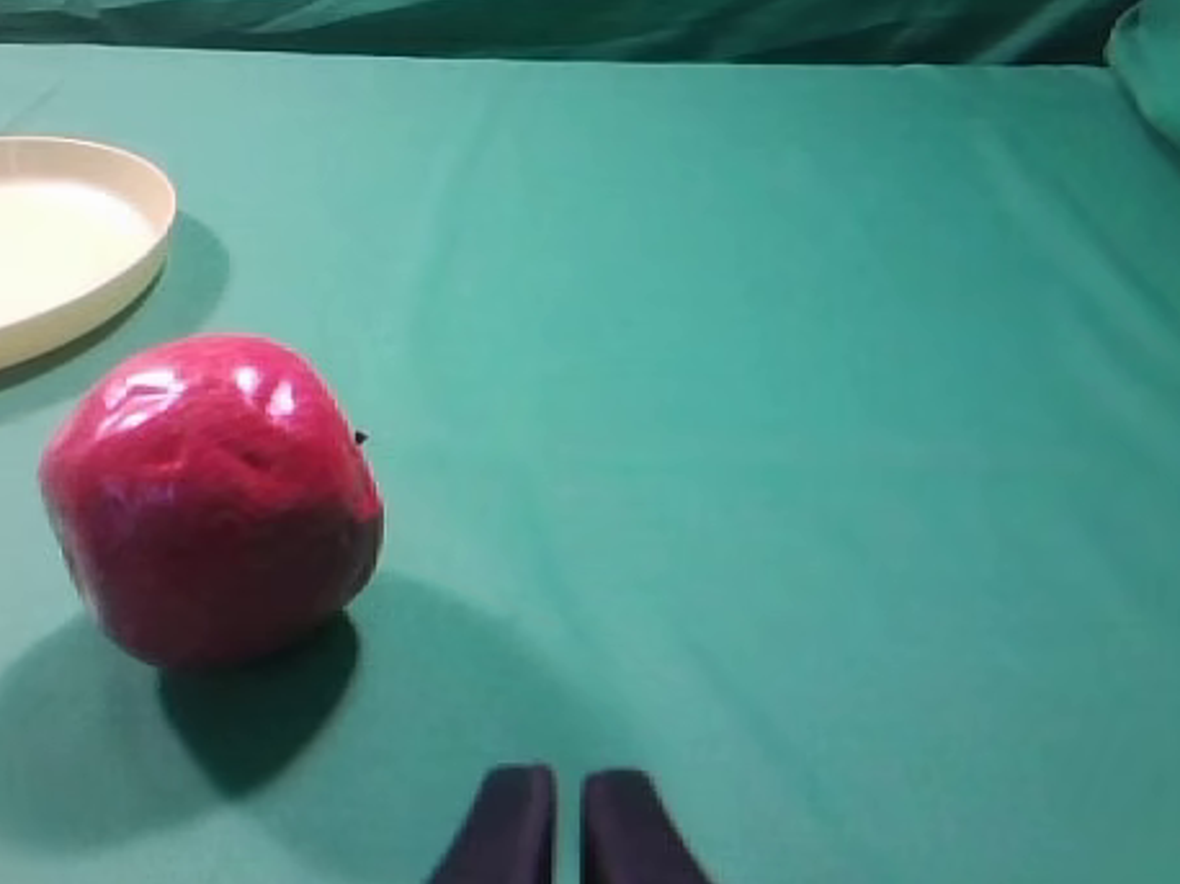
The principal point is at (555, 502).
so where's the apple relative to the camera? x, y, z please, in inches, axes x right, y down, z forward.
-2.9, 0.0, 10.6
